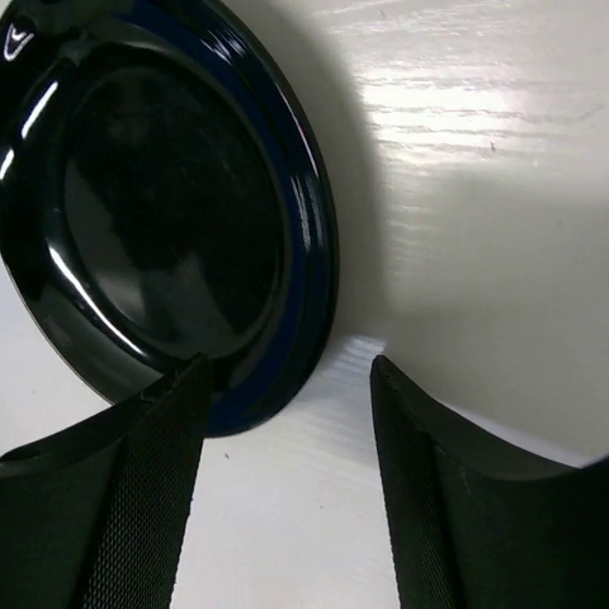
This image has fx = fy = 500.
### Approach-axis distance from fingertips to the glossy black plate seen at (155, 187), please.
5.1 centimetres.

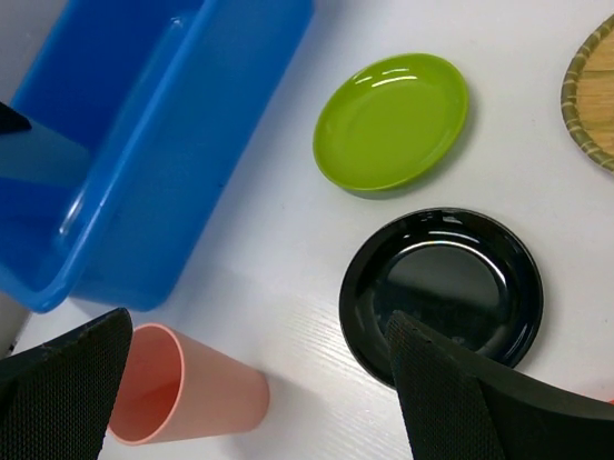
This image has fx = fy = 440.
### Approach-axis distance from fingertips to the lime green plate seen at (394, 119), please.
29.7 centimetres.

